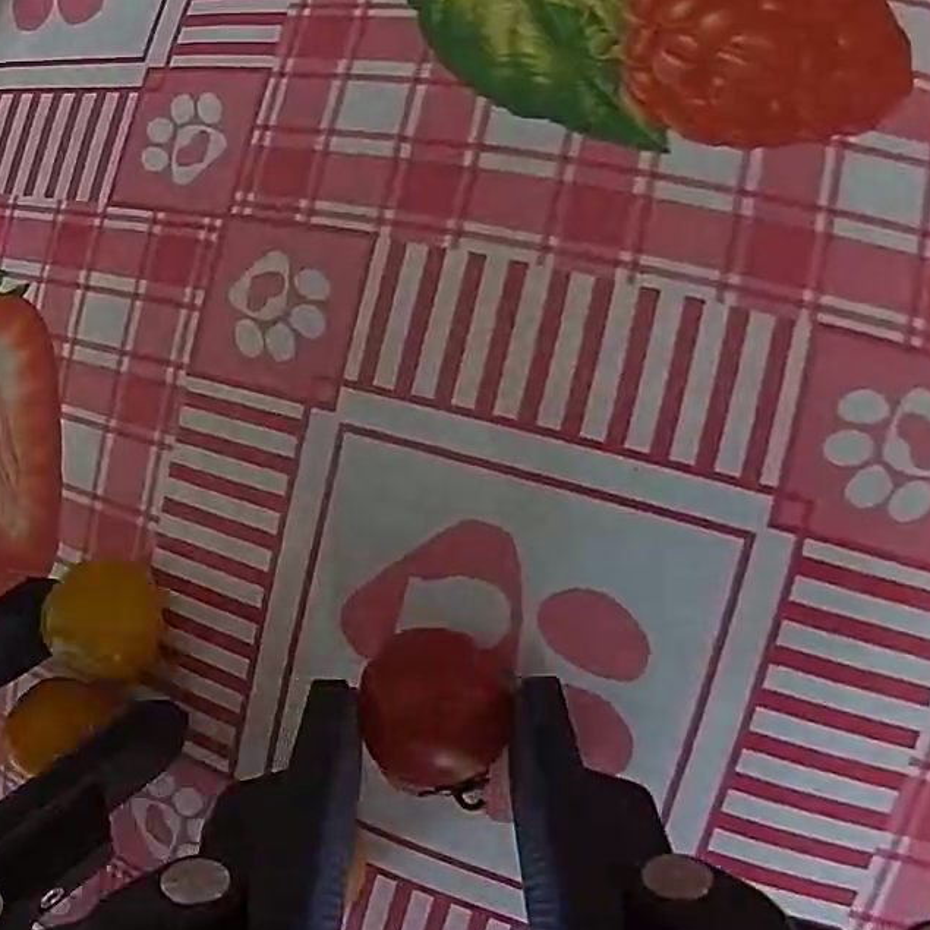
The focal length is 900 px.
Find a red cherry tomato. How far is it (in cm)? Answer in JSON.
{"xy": [434, 705], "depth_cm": 11.4}
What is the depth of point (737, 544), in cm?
11.8
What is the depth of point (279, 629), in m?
0.143
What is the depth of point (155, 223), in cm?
15.4
